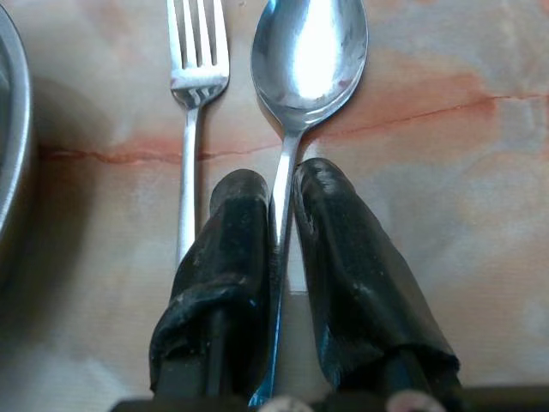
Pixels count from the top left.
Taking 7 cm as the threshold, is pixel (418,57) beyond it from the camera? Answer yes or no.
Yes.
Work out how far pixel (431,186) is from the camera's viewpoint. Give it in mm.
That's 107 mm.
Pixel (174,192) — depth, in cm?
Pixel (174,192) sits about 11.1 cm away.
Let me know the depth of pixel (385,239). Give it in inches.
That's 2.9 in.
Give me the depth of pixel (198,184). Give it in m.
Roughly 0.112 m from the viewpoint.
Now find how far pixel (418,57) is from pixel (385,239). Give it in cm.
Roughly 8.3 cm in a straight line.
